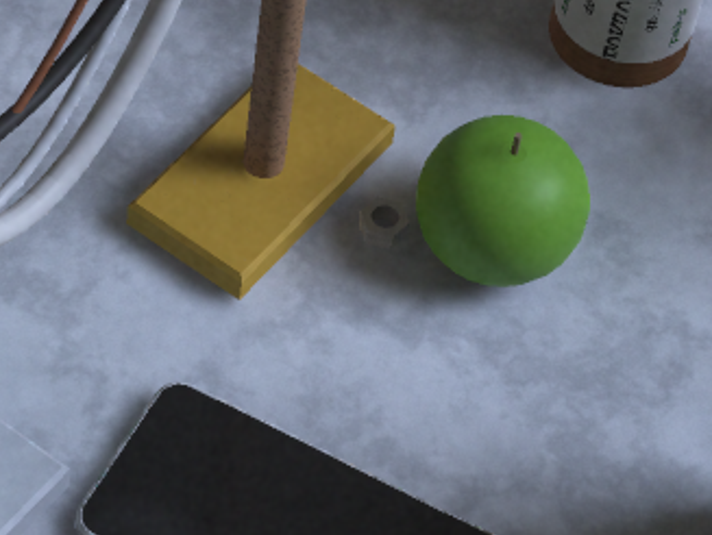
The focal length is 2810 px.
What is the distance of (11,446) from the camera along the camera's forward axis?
96.1 cm

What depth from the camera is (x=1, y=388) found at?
992mm

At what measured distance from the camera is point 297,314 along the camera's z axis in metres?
1.023

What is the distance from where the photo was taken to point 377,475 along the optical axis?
98.7 centimetres

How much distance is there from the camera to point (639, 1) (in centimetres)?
105.8

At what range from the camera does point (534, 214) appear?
99.7cm
